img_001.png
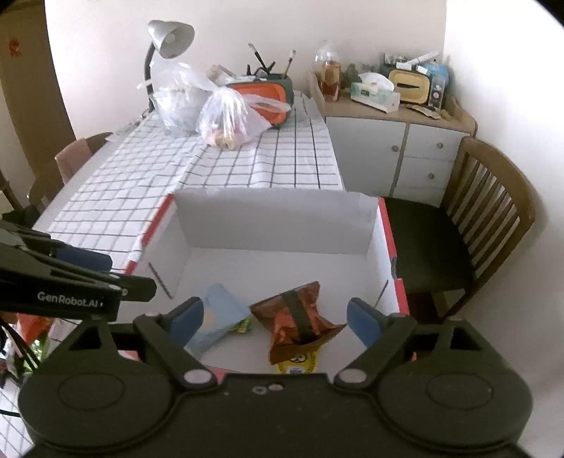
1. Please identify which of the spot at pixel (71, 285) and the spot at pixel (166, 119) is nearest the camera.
The spot at pixel (71, 285) sits closer.
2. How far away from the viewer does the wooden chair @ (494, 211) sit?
Close to 633 millimetres.
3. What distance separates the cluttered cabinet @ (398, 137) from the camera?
About 770 millimetres from the camera.
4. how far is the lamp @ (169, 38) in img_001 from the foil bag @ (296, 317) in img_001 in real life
Straight line: 834 millimetres.
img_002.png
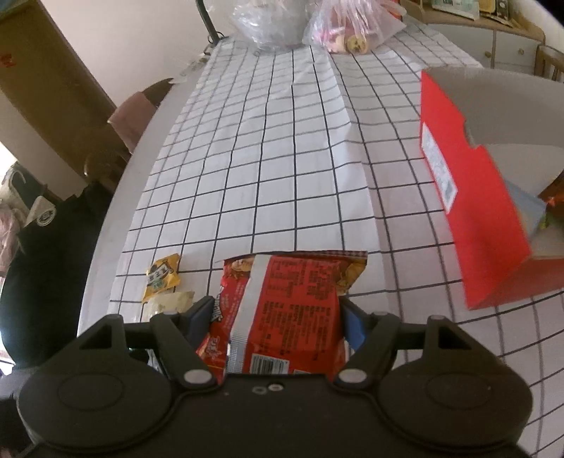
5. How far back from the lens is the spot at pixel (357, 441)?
Close to 37 millimetres.
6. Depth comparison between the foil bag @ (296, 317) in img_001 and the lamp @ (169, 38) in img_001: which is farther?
The lamp is the more distant one.
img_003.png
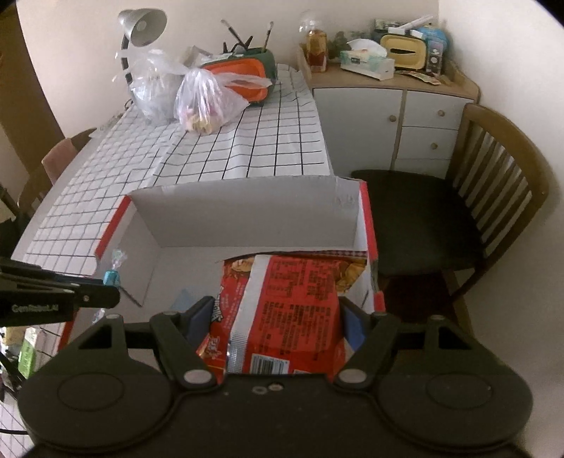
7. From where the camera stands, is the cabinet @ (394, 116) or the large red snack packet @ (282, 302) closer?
The large red snack packet is the nearer one.
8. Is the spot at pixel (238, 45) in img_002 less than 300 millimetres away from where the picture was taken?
no
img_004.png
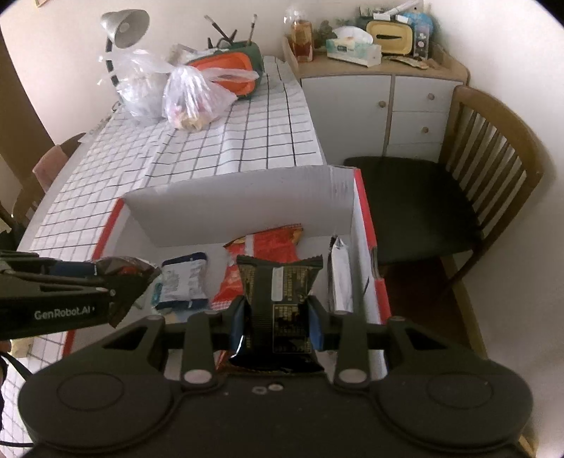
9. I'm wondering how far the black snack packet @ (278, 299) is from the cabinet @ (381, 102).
Around 797 millimetres, point to point.
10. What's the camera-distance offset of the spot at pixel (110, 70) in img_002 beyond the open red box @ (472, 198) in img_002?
Approximately 646 millimetres.
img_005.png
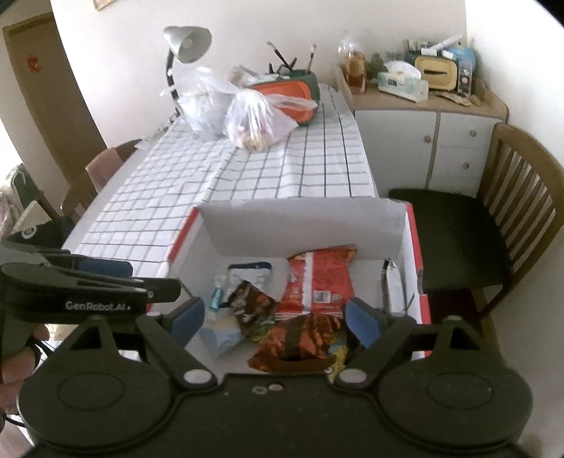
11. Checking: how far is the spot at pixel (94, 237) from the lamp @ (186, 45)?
I'd say 614 millimetres.
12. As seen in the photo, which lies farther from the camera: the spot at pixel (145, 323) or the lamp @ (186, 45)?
The more distant is the lamp @ (186, 45).
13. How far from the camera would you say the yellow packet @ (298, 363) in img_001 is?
256 millimetres from the camera.
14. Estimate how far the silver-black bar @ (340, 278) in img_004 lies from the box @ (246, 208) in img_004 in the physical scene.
I get 128 millimetres.
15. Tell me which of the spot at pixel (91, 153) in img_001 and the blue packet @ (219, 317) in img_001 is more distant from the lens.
Looks like the spot at pixel (91, 153) in img_001.
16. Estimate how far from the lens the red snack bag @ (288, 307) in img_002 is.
Looks like 121 millimetres.
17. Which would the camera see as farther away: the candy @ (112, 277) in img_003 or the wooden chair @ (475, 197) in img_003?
The wooden chair, it's more distant.
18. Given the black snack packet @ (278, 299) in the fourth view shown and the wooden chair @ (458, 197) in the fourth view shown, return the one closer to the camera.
The black snack packet is closer.
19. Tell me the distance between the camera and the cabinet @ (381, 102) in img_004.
Roughly 691 millimetres.
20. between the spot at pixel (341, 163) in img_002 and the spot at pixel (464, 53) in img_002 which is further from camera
It would be the spot at pixel (464, 53) in img_002.
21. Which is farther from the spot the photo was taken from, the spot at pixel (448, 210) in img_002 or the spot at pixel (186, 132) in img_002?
The spot at pixel (186, 132) in img_002 is further away.
